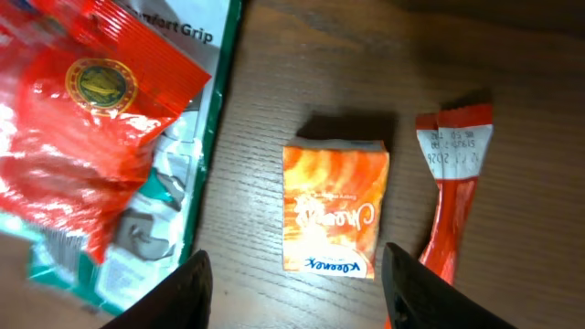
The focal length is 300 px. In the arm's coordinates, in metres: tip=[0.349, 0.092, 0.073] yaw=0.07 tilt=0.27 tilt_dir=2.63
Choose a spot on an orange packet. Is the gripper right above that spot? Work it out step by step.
Orange packet: pixel (335, 169)
Going straight down, the gripper lands at: (316, 203)
Gap right in the picture ≈ 0.008 m
Gap up in the picture ≈ 0.017 m
Picture right, in the arm's axes = (cos(yaw), sin(yaw)) = (cos(0.07), sin(0.07)) = (0.998, 0.070)
Picture up, in the arm's axes = (-sin(yaw), cos(yaw)) = (-0.070, 0.998)
Move = gap right * picture right + gap up * picture up = 0.008 * (0.998, 0.070) + 0.017 * (-0.070, 0.998) = (0.007, 0.018) m
Goal = tip + move = (0.349, 0.092) + (0.007, 0.018) = (0.356, 0.110) m
Length of the move = sqrt(0.007^2 + 0.018^2) = 0.019 m
Lined up (within 0.02 m)? 0.019 < 0.02, so yes
